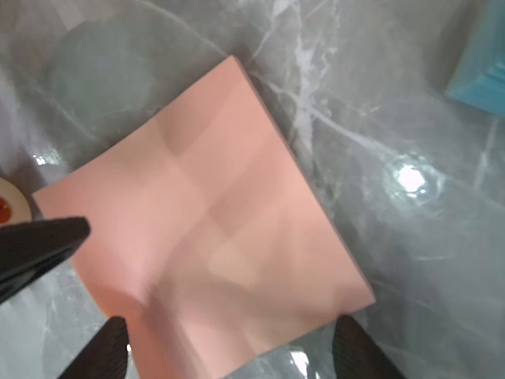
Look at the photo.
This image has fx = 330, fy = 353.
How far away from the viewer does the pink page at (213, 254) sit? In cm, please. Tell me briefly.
Roughly 11 cm.
